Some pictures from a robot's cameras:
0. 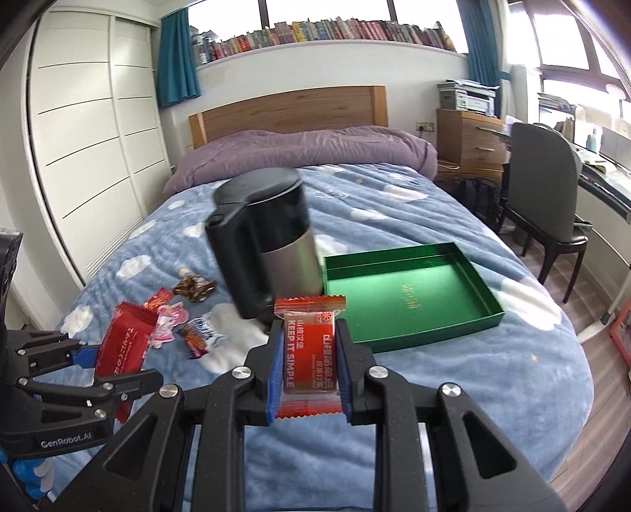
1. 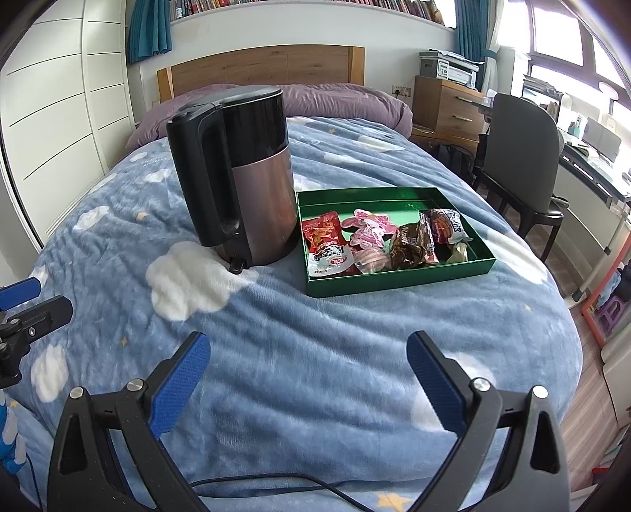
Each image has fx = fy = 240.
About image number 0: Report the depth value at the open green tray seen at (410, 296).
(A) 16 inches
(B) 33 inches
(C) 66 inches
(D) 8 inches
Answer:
A
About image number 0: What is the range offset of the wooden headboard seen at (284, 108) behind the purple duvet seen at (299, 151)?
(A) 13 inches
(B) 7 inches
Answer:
A
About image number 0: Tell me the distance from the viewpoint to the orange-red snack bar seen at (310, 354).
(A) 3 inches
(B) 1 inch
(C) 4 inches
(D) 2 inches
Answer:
C
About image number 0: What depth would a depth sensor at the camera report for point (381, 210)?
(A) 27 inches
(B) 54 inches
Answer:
A
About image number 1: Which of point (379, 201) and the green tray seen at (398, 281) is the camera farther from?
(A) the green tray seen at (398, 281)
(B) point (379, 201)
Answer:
B
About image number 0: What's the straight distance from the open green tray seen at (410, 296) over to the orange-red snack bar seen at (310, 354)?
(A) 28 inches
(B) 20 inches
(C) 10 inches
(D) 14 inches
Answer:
D
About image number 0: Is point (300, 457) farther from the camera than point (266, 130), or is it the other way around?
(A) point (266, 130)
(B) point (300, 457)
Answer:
A
